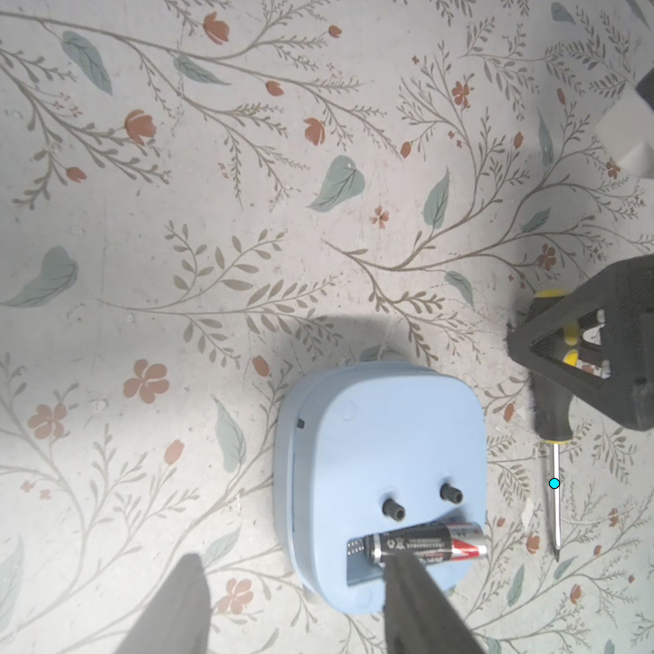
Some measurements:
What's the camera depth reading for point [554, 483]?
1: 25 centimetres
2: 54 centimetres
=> 1
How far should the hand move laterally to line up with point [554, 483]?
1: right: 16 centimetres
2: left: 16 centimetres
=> 1
